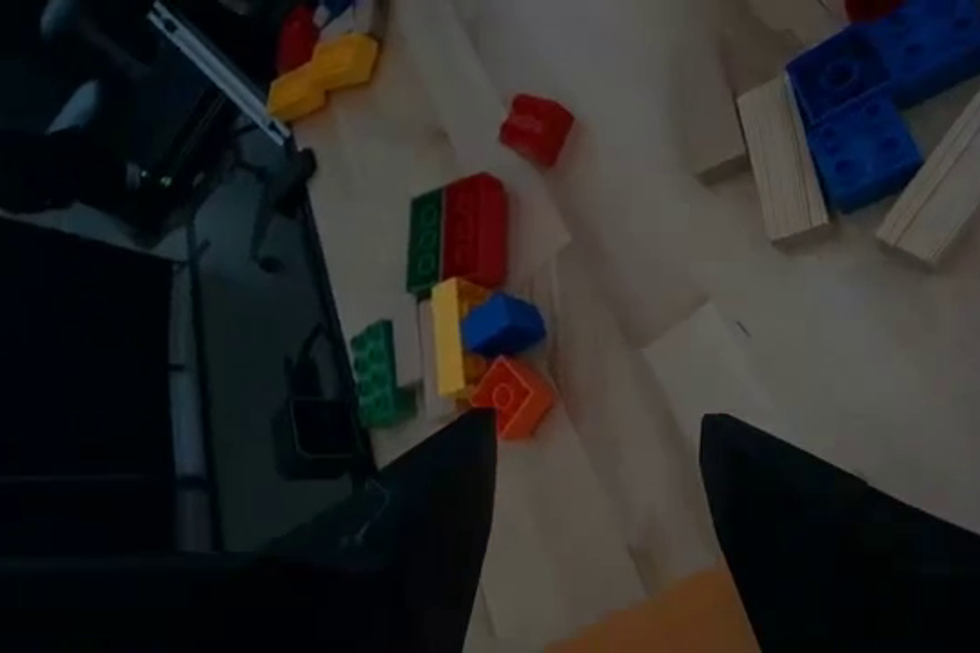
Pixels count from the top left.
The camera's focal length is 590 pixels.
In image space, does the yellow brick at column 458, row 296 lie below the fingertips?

no

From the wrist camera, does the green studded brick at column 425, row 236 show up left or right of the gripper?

left

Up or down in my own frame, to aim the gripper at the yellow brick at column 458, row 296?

down

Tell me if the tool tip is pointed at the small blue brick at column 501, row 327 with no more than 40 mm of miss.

no

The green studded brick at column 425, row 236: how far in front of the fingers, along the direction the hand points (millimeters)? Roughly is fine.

269

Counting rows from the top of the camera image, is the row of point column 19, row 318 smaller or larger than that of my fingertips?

smaller

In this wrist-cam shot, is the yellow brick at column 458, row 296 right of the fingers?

no

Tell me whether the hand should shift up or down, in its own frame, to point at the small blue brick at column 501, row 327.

down

